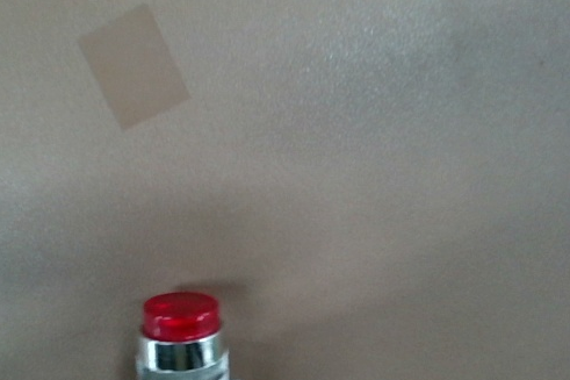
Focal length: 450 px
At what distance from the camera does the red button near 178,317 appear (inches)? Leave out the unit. 5.0
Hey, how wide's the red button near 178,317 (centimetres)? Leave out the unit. 2.2
